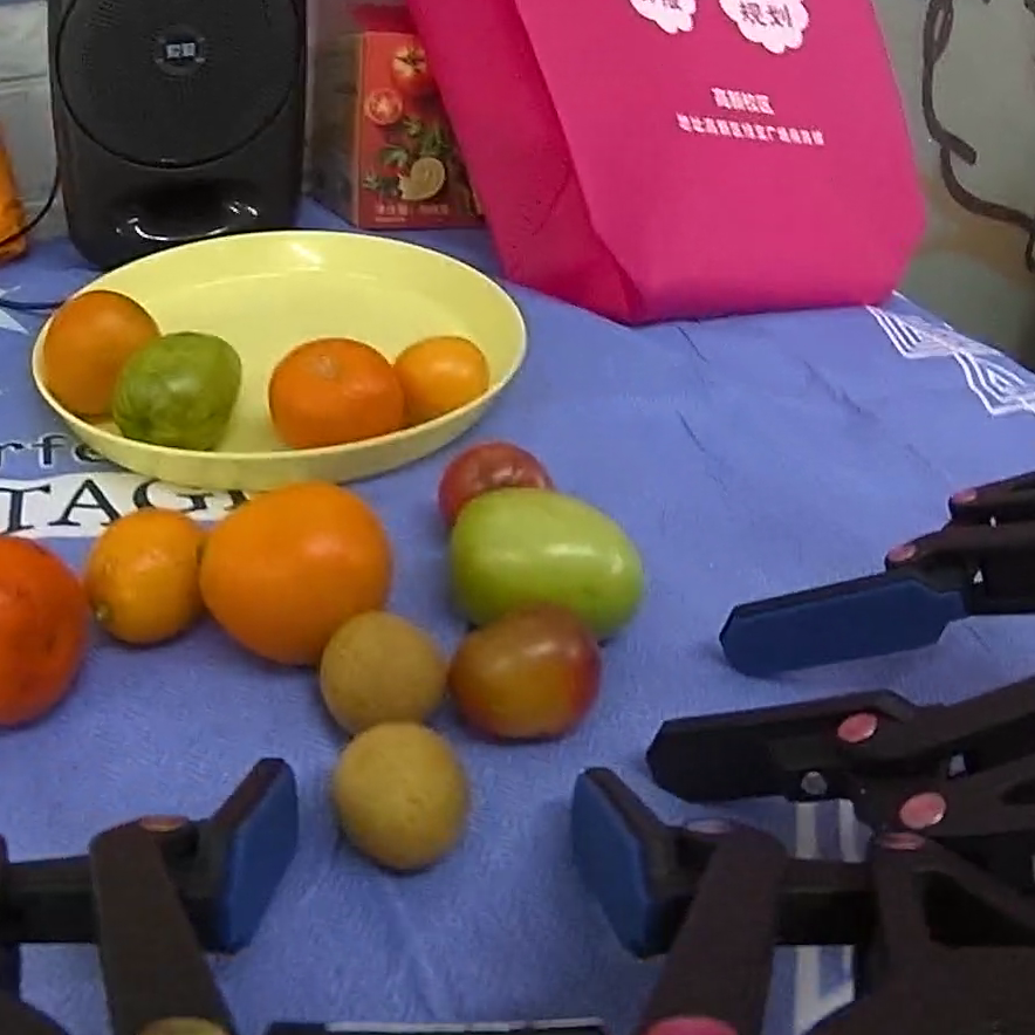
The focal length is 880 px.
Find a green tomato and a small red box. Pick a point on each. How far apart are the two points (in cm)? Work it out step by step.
Green tomato: at (545, 561), depth: about 19.6 cm
Small red box: at (402, 131), depth: about 42.3 cm
Difference in the image plane: about 23.6 cm
Depth difference = 42.3 - 19.6 = 22.7 cm
Total distance = sqrt(difference in the image plane^2 + depth difference^2) = sqrt(23.6^2 + 22.7^2) = 32.7 cm
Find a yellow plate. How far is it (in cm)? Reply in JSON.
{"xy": [320, 272], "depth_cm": 38.0}
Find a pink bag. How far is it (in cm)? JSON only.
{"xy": [648, 38], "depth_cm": 36.8}
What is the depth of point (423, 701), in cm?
17.4
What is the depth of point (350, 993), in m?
0.135
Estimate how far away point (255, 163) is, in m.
0.393
